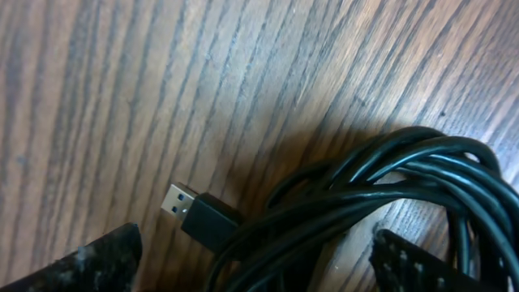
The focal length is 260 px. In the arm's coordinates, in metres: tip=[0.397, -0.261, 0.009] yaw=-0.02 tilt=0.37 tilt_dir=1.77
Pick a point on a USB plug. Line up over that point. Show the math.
USB plug: at (180, 203)
Spot straight below the gripper: (257, 239)
Gap right in the picture ≈ -0.033 m
Gap up in the picture ≈ 0.008 m
Picture right, in the arm's axes = (cos(yaw), sin(yaw)) = (cos(-0.02), sin(-0.02)) = (1.000, -0.020)
Picture up, in the arm's axes = (-sin(yaw), cos(yaw)) = (0.020, 1.000)
Move = gap right × picture right + gap up × picture up = -0.033 × (1.000, -0.020) + 0.008 × (0.020, 1.000) = (-0.033, 0.009) m
Goal = tip + move = (0.397, -0.261) + (-0.033, 0.009) = (0.364, -0.252) m
Distance to move = √((-0.033)² + 0.009²) = 0.034 m
Lined up already (within 0.02 m)? 0.034 ≥ 0.02, so no
